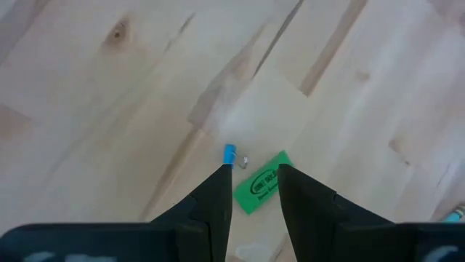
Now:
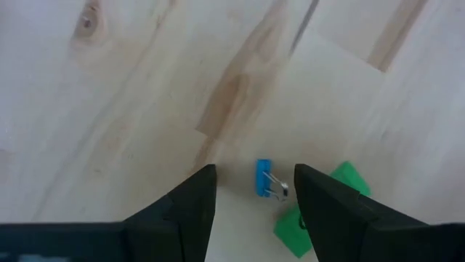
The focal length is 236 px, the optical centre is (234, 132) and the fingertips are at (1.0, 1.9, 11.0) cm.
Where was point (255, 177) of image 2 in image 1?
[223, 155]
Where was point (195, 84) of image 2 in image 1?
[189, 88]
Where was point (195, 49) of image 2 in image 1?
[192, 65]
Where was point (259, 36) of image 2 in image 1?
[235, 62]
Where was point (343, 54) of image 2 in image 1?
[285, 82]
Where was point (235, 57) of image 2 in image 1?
[218, 74]
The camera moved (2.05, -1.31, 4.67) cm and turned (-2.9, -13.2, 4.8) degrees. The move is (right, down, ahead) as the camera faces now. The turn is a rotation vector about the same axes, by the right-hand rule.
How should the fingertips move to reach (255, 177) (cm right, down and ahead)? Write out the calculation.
Same point in image 1: (223, 155)
Lens distortion: small
With the camera's turn undone = (223, 155) rotated by (2.9, 13.2, -4.8) degrees = (279, 142)
Disparity in y = 142 - 177 = -35 px
Pixels from centre = 142 - 132 = 10 px
Depth = (focal length * move down - pixels from centre * move ahead) / disparity = (236 * (-1.31) - 10 * 4.67) / (-35) = (-309.16 - 46.7) / (-35) = -355.86 / (-35) = 10.2 cm
Right of the camera = (x - centre x) * depth / focal length = (255 - 234) * 10.2 / 236 = 0.9 cm
Down from the camera = (y - centre y) * depth / focal length = (177 - 132) * 10.2 / 236 = 1.9 cm
Offset = (right, down, depth) - fingertips = (0.9, 1.9, 10.2) - (1.0, 1.9, 11.0) = (-0.1, 0.0, -0.8) cm
Between the fingers? yes
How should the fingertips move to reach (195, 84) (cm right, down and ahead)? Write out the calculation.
Same point in image 1: (189, 88)
Lens distortion: small
With the camera's turn undone = (189, 88) rotated by (2.9, 13.2, -4.8) degrees = (240, 78)
Disparity in x = 240 - 195 = 45 px
Pixels from centre = 240 - 234 = 6 px
Depth = (focal length * move right - pixels from centre * move ahead) / disparity = (236 * 2.05 - 6 * 4.67) / 45 = (483.8 - 28.02) / 45 = 455.78 / 45 = 10.1 cm
Right of the camera = (x - centre x) * depth / focal length = (195 - 234) * 10.1 / 236 = -1.7 cm
Down from the camera = (y - centre y) * depth / focal length = (84 - 132) * 10.1 / 236 = -2.1 cm
Offset = (right, down, depth) - fingertips = (-1.7, -2.1, 10.1) - (1.0, 1.9, 11.0) = (-2.7, -4.0, -0.9) cm
Between the fingers? no
